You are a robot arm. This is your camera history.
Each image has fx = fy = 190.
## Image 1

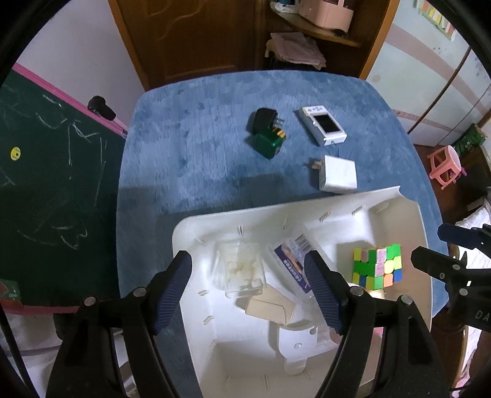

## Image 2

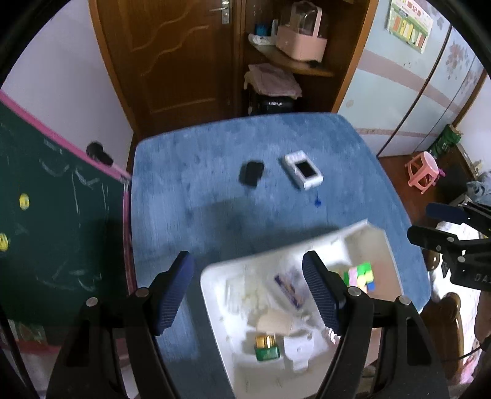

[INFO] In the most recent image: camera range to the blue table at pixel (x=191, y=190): 38 centimeters.
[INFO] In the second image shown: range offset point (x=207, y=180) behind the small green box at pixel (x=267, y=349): 16 centimeters.
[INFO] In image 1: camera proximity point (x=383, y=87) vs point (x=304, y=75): Point (x=304, y=75).
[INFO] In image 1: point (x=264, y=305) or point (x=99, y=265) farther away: Point (x=99, y=265).
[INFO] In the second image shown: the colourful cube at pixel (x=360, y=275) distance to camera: 26 centimeters.
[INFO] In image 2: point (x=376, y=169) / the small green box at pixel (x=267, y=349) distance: 50 centimeters.
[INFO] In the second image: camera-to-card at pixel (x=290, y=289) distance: 27 centimeters.
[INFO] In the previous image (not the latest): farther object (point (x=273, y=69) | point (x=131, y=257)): Point (x=273, y=69).
